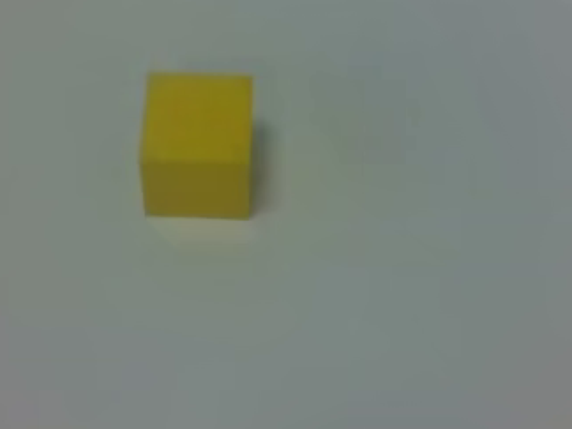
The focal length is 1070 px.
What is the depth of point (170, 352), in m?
0.373
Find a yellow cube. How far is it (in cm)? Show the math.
Position in the image: (196, 113)
Edges: (194, 215), (197, 74)
Apparent size = √((197 − 194)² + (215 − 74)²) = 141 px
Actual size ≈ 5.3 cm
Depth = focal length × actual size / apparent size = 1070 × 5.3 / 141 = 40.2 cm
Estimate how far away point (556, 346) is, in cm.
37.7
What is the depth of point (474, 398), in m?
0.364
